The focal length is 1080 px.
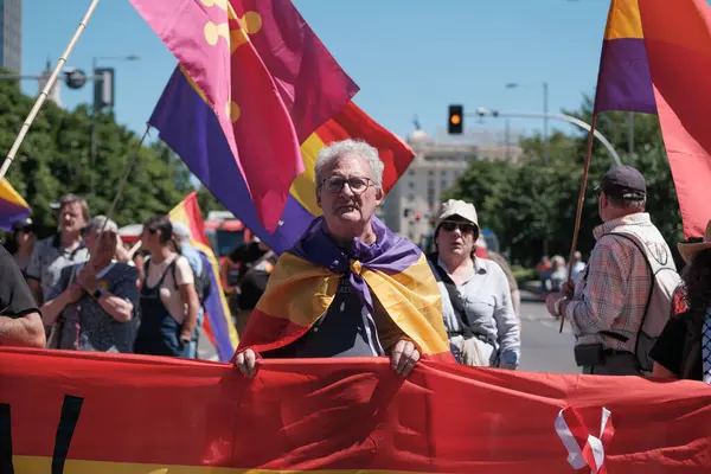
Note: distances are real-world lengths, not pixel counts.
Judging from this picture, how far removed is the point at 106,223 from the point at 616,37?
3.27m

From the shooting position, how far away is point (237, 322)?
440 inches

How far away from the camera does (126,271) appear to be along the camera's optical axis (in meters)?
6.86

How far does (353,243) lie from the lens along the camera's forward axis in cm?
408

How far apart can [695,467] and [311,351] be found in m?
1.50

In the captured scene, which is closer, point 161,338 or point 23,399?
point 23,399

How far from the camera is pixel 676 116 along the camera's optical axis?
200 inches

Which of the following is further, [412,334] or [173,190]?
[173,190]

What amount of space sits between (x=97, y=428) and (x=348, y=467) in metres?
0.97

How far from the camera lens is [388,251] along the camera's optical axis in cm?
413

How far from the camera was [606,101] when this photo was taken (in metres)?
5.45

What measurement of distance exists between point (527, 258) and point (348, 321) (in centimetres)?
6458

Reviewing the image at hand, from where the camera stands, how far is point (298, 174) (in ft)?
19.3

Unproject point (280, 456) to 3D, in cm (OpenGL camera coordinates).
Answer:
(-28, -83, -405)

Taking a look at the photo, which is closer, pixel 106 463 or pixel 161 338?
pixel 106 463

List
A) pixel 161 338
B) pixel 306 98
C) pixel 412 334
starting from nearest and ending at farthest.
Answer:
pixel 412 334 < pixel 306 98 < pixel 161 338

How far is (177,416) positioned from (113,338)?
2.76 m

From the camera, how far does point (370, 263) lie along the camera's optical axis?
407cm

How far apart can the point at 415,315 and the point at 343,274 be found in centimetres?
31

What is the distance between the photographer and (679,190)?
4.87 metres

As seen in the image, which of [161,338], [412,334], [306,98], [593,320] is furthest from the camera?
[161,338]

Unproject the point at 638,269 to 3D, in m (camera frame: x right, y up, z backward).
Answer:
(1.32, -0.15, -5.02)

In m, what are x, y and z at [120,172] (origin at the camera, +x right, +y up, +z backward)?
(-12.48, 3.43, -57.25)
